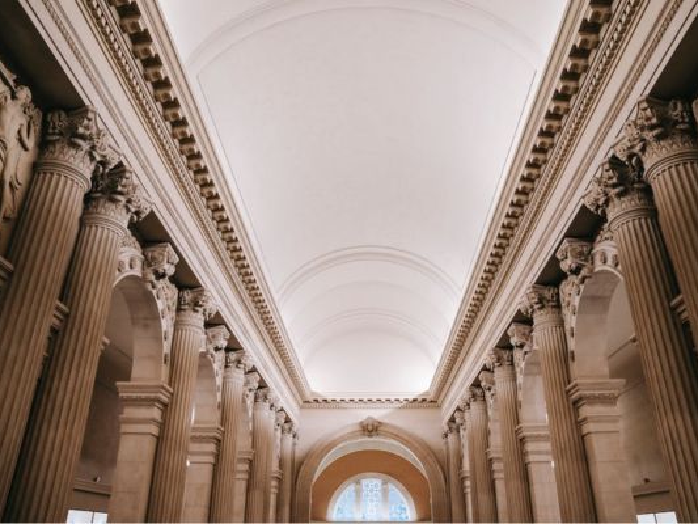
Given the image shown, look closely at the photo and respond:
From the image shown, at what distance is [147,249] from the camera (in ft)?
30.7

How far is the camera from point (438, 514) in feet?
75.5

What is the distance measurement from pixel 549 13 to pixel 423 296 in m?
12.9

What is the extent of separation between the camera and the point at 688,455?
5.78 metres

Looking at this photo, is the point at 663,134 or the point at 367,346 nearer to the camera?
the point at 663,134

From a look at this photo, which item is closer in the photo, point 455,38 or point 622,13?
point 622,13

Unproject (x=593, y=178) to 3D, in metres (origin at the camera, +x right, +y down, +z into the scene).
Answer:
(3.14, -1.07, 7.61)

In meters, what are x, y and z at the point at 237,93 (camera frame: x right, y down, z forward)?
(-2.12, -3.20, 11.16)

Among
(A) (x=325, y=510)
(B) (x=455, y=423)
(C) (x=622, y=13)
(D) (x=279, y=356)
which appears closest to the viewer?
(C) (x=622, y=13)

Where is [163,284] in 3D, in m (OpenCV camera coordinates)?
(-3.16, 0.39, 9.95)

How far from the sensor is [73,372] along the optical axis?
245 inches

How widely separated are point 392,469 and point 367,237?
58.6ft

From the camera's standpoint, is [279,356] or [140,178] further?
[279,356]

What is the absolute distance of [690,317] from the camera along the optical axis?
19.1 feet

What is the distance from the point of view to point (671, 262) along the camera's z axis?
674cm

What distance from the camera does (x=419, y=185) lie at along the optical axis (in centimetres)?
1499

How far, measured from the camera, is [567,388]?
9.76m

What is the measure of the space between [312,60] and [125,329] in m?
7.86

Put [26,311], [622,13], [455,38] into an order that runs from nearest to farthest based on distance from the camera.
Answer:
[26,311] → [622,13] → [455,38]

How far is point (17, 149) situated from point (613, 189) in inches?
267

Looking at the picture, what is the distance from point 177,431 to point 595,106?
790 centimetres

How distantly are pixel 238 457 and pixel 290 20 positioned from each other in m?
11.3

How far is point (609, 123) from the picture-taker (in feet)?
24.1
